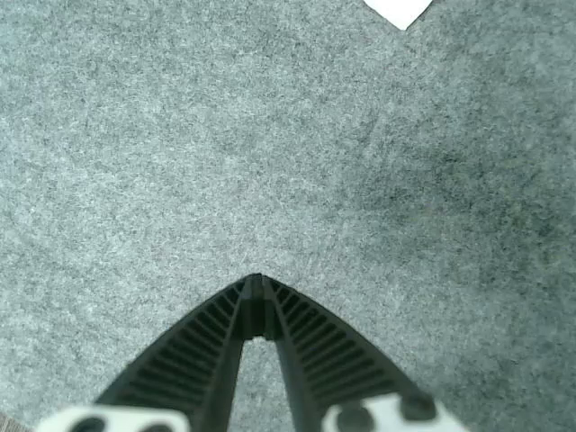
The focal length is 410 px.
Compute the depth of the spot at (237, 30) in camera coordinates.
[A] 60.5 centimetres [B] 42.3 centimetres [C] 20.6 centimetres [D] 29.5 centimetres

C

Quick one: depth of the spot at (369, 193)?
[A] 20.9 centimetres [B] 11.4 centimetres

A

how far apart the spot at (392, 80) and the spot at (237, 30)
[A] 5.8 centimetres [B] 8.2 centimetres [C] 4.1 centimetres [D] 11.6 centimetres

B

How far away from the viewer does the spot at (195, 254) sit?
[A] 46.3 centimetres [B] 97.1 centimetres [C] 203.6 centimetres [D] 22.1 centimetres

D

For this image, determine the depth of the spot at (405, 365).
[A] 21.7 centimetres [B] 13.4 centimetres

A

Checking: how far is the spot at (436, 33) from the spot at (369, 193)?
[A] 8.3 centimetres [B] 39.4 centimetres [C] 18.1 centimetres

A

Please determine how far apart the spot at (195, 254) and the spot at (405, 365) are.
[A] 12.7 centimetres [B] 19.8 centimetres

A

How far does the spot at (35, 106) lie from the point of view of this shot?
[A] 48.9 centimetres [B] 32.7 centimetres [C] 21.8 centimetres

C

